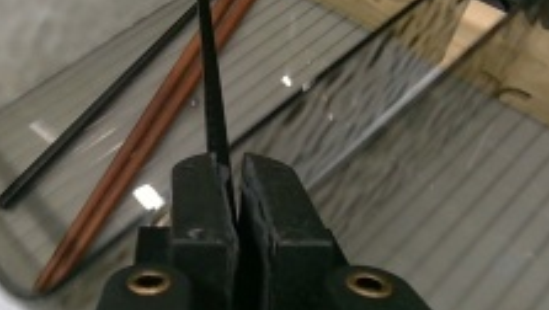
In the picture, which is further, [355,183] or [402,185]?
[402,185]

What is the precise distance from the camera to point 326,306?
0.236 feet

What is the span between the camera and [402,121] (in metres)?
0.196

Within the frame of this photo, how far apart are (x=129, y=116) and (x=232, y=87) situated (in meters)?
0.059

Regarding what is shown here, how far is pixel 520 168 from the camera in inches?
10.75

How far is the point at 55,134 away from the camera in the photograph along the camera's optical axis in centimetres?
26.5

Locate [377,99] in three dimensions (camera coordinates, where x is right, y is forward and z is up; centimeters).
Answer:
(4.7, 26.4, 2.6)

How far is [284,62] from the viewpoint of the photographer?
307 millimetres

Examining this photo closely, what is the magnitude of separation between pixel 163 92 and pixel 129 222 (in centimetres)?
7.6

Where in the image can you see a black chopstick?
[212,70]

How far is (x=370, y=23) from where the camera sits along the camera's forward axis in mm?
328

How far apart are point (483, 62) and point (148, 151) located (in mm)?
152

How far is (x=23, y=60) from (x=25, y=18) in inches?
0.95

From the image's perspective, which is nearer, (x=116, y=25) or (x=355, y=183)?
(x=355, y=183)

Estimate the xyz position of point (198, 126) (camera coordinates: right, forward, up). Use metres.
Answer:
(-0.040, 0.275, 0.015)

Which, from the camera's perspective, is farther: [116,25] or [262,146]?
[116,25]

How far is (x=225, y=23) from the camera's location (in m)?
0.315

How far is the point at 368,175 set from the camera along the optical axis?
206 mm
